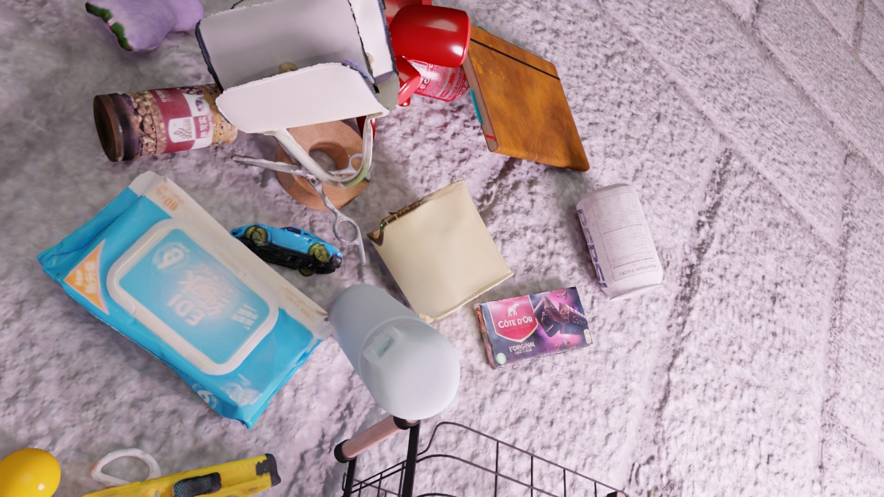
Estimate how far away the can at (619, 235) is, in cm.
80.3
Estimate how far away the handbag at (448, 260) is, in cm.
65.2
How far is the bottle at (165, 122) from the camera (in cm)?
55.5
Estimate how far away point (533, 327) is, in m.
0.718
